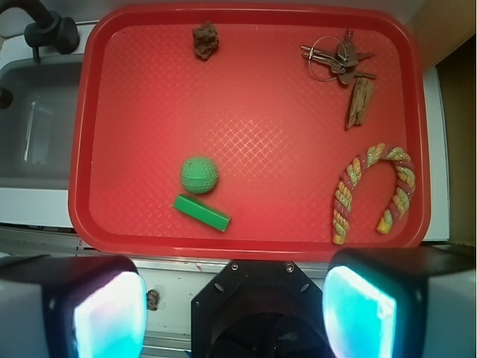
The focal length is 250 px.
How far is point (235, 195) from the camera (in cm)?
29.2
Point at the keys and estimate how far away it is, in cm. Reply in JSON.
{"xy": [338, 60], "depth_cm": 29.7}
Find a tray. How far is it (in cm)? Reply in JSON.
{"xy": [247, 120], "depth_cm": 30.0}
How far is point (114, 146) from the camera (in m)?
0.30
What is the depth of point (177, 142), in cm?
30.0
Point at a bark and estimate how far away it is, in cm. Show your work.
Location: (360, 103)
Opposite edges: (354, 125), (366, 78)
Apparent size = √((366 − 354)² + (125 − 78)²) = 49 px
Actual size ≈ 6.0 cm
Distance = focal length × actual size ÷ apparent size = 250 × 6.0 ÷ 49 = 30.6 cm
